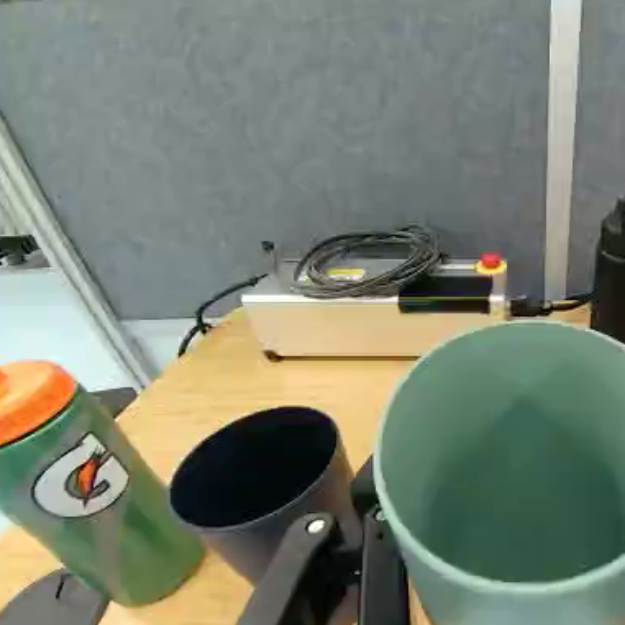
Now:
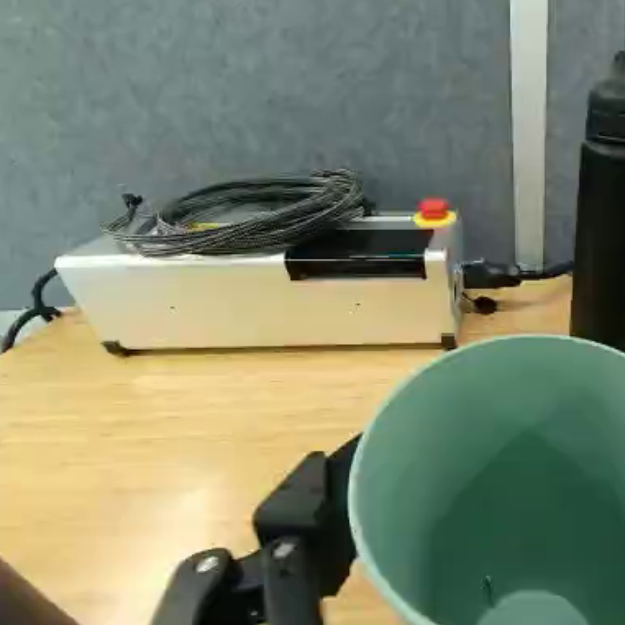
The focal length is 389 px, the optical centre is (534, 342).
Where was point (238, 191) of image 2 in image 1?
[346, 241]
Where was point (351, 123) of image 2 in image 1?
[428, 192]
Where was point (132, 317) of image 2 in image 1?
[287, 335]
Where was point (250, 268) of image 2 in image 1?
[373, 304]
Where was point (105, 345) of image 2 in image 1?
[266, 353]
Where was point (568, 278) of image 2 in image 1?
[587, 310]
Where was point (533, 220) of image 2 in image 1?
[559, 260]
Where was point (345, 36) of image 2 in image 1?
[429, 134]
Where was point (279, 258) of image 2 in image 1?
[394, 299]
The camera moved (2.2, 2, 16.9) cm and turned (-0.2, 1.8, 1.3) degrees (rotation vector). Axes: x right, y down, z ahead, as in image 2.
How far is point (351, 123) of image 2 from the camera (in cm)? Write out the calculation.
In image 1: (428, 192)
Lens distortion: small
Corrected for the turn = (428, 192) rotated by (0.2, -1.8, -1.3) degrees = (411, 192)
Parallax in y = 192 − 123 = 69 px
Pixels from centre = 192 − 342 = -150 px
Depth = (focal length × move down − pixels from centre × move ahead) ÷ parallax = (389 × 2 − (-150) × 16.9) ÷ 69 = (778 − (-2535)) ÷ 69 = 3313 ÷ 69 = 48.0 cm
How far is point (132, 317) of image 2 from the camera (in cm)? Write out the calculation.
In image 1: (287, 335)
Lens distortion: too large to triangulate
Depth ≈ 36.3 cm
